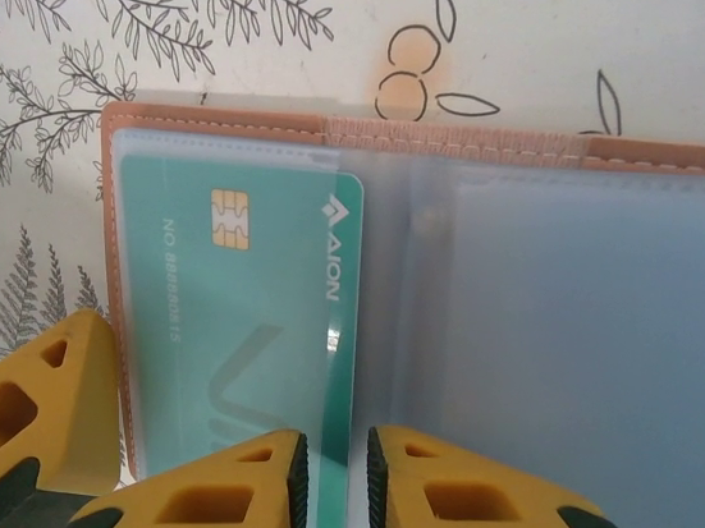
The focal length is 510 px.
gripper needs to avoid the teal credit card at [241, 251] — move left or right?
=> right
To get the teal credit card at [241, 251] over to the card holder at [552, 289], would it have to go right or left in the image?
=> right
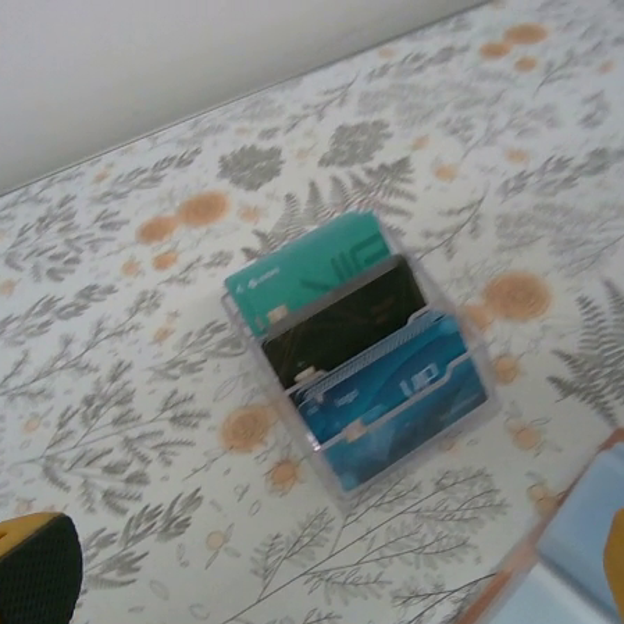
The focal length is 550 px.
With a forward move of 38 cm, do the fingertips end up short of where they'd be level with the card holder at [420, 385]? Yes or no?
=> No
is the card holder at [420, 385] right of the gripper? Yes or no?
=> Yes
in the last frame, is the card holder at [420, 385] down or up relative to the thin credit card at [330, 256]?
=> down
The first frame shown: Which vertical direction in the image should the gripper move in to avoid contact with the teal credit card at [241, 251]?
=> down
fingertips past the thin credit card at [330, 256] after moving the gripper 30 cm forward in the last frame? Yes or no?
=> Yes
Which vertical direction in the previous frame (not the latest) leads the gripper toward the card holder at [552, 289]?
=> up
